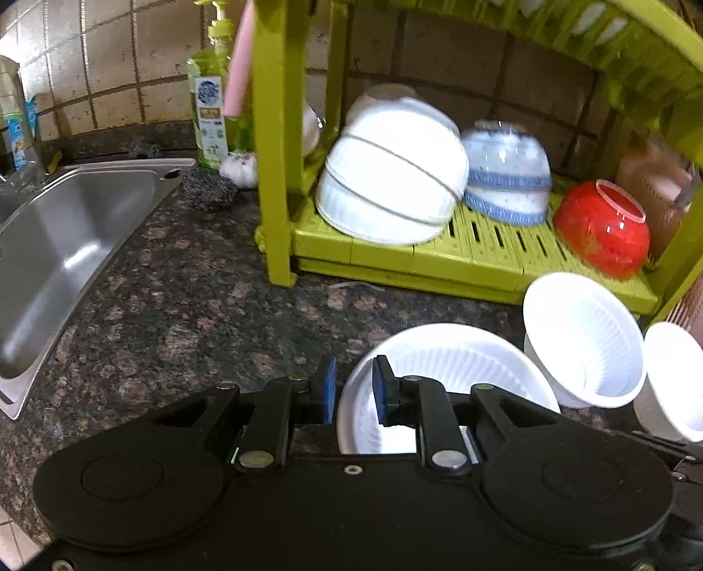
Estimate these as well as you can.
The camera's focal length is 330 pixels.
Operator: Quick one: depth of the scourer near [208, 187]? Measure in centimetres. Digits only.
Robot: 34.4
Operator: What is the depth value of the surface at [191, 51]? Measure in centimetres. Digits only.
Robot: 37.6
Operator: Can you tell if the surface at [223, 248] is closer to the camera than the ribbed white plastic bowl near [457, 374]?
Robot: No.
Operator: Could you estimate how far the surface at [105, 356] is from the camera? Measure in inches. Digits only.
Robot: 8.5
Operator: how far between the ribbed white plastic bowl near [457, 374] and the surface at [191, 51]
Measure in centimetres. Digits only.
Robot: 57.0
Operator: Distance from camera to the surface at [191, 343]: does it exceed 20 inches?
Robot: No.
